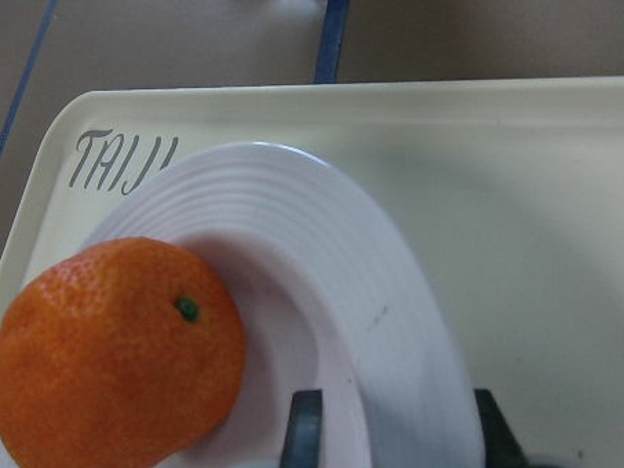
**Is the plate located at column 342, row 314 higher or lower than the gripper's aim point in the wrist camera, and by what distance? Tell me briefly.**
Shift 1.2 inches up to line up.

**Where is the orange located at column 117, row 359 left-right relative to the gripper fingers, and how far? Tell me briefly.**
Close to 2.9 inches to the left.

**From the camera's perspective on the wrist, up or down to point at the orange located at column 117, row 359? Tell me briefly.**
Needs to go up.

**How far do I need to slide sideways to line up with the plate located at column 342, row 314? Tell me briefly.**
Maybe 0.5 inches to the left.

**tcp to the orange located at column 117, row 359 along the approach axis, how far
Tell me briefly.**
0.5 inches forward.

